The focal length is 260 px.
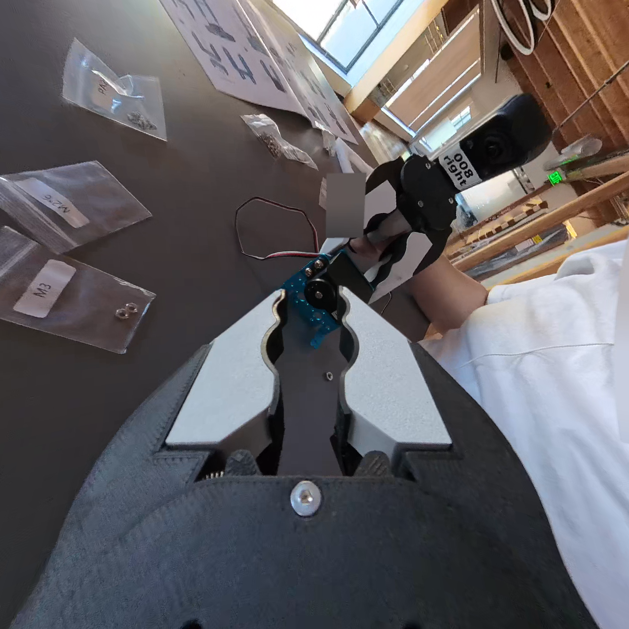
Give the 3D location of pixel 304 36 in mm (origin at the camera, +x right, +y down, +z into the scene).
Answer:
(-152, -4232, 4018)

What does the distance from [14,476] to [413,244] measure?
0.891ft

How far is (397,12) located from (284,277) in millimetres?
6725

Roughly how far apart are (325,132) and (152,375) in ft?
1.503

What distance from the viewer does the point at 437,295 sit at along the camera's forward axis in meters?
0.397

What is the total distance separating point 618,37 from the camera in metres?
3.290

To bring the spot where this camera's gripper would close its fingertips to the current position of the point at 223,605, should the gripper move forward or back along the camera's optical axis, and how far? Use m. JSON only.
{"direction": "back", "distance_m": 0.114}

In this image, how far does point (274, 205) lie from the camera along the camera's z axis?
10.78 inches

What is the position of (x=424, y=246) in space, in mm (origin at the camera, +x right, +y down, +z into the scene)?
(101, -63, 244)

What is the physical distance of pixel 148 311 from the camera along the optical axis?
145 millimetres

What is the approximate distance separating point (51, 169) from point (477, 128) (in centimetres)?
28.1

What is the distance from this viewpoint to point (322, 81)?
2.146 feet

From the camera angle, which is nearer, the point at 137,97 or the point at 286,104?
the point at 137,97

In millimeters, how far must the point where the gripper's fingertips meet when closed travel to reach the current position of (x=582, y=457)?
198

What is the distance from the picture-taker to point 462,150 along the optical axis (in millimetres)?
224

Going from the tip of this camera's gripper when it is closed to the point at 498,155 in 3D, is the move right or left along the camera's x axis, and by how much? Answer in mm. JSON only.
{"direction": "right", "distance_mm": 142}

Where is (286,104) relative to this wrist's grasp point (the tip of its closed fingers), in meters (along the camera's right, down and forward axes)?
(-0.041, -0.295, 0.235)

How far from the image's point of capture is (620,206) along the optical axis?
4504mm

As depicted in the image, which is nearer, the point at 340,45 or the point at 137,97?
the point at 137,97

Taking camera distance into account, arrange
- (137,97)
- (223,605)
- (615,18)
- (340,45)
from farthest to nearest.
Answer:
(340,45), (615,18), (137,97), (223,605)

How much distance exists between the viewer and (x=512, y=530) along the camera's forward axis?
0.049 metres

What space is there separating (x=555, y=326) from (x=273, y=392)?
275 millimetres

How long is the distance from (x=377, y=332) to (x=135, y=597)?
0.283 ft

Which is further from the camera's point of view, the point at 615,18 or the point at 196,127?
the point at 615,18

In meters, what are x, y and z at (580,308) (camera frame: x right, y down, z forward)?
(0.233, -0.005, 0.231)

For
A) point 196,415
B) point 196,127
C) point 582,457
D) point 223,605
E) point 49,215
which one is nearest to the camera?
point 223,605

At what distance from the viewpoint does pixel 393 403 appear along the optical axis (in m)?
0.072
